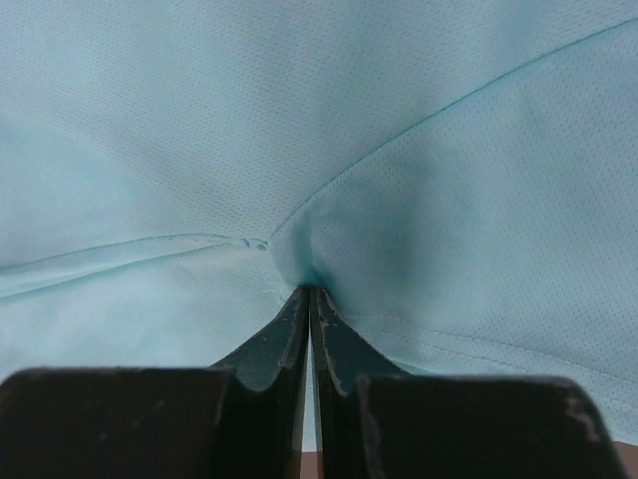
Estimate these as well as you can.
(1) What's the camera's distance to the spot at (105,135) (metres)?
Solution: 0.151 m
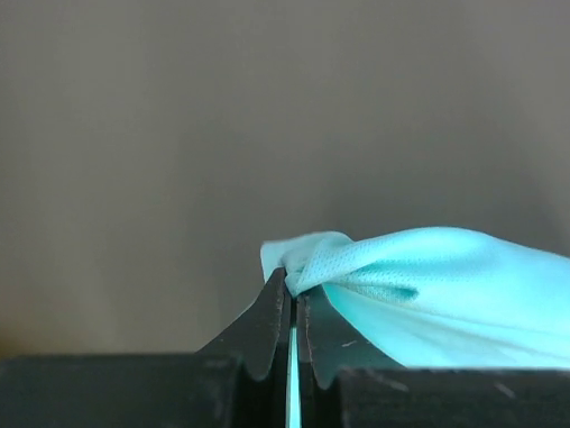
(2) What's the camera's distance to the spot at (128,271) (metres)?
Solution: 0.432 m
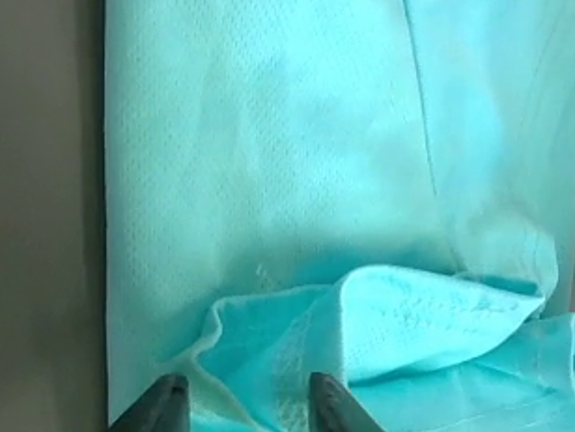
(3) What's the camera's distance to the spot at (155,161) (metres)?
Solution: 0.158 m
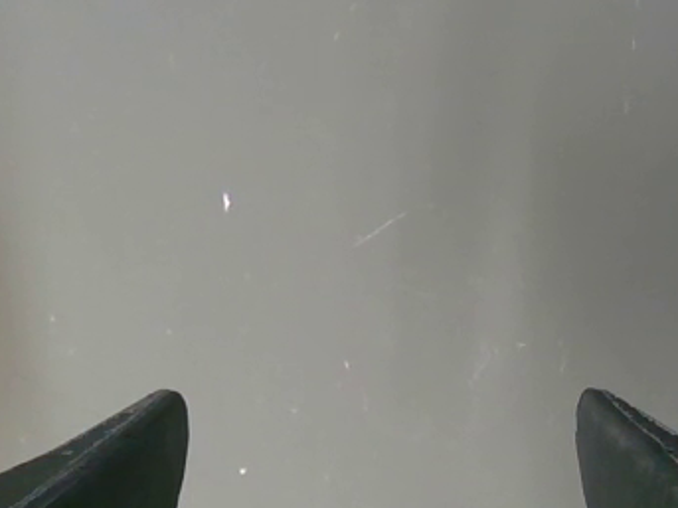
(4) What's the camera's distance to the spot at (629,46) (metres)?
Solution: 0.181 m
